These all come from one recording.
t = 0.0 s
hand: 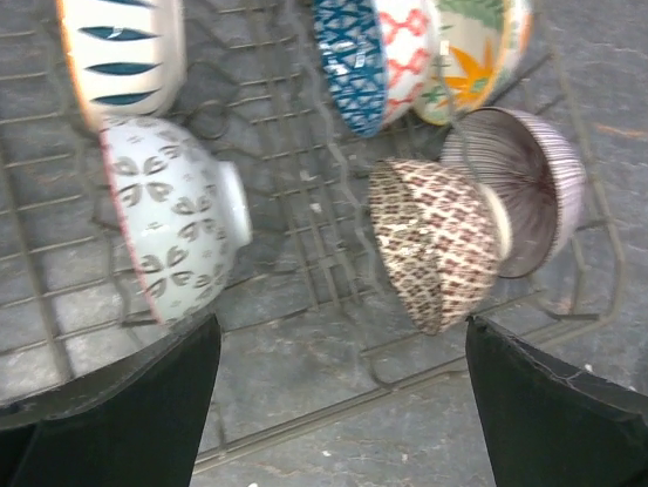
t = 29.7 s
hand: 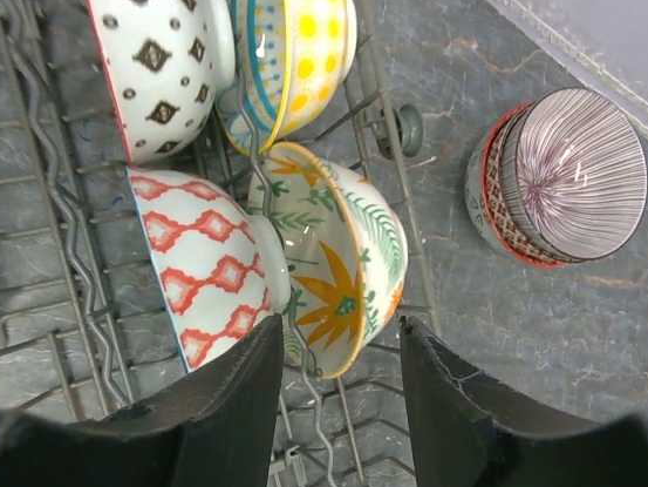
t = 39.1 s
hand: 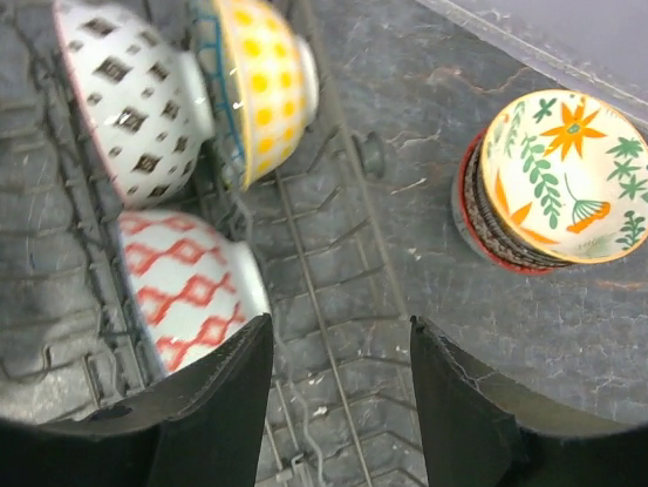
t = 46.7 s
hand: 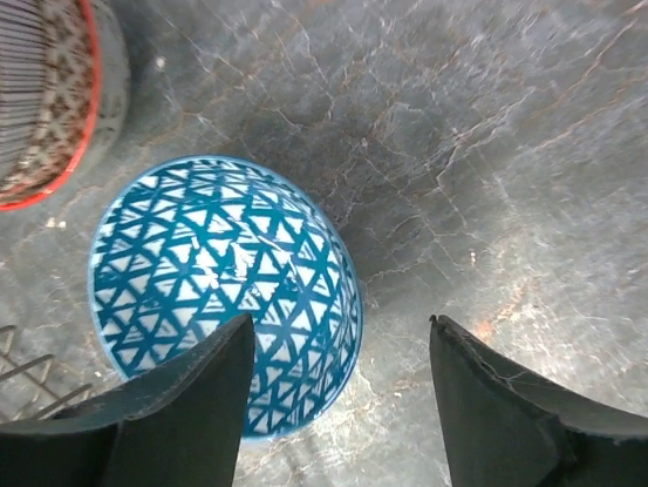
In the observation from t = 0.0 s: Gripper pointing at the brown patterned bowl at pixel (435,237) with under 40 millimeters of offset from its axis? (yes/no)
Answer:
no
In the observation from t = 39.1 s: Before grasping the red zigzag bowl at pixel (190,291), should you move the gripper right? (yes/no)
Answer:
no
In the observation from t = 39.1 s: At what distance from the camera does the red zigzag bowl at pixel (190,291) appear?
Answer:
around 210 millimeters
